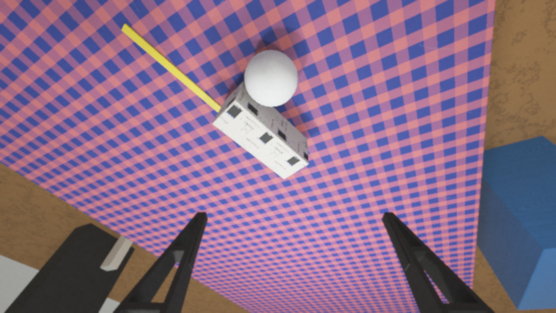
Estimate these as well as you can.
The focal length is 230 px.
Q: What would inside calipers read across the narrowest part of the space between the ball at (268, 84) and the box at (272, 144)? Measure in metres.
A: 0.007
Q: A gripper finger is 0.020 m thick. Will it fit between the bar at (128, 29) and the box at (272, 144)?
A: no
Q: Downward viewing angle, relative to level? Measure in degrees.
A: 49
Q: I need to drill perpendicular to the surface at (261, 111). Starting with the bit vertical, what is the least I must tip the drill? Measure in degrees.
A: 90
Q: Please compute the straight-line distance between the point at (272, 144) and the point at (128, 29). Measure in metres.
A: 0.235
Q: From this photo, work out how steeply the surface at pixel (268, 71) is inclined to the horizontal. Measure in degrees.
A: 36
